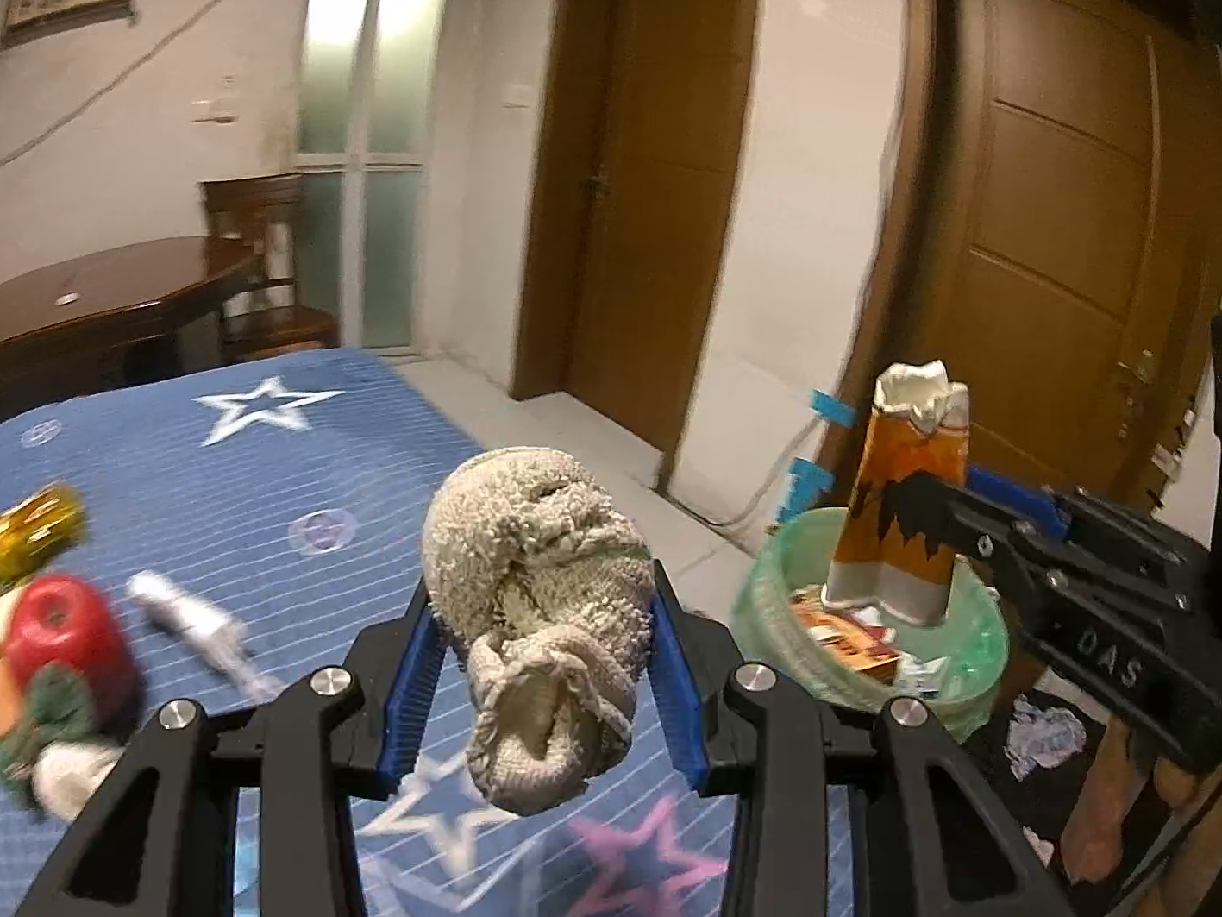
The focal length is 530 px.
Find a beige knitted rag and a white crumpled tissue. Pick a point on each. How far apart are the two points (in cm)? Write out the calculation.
Beige knitted rag: pixel (541, 599), depth ~ 9.4 cm
White crumpled tissue: pixel (196, 634), depth ~ 20.6 cm
Gap in the image plane ~ 18.0 cm
Depth gap = 20.6 - 9.4 = 11.2 cm
Distance = sqrt(gap in the image plane**2 + depth gap**2) = sqrt(18.0**2 + 11.2**2) = 21.2 cm
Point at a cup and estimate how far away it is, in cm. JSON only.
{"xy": [911, 455], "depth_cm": 13.2}
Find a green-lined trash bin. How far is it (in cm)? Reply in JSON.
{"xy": [963, 660], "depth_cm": 32.7}
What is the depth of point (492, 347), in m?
2.30
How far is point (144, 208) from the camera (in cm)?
137.1
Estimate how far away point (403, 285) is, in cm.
237.0
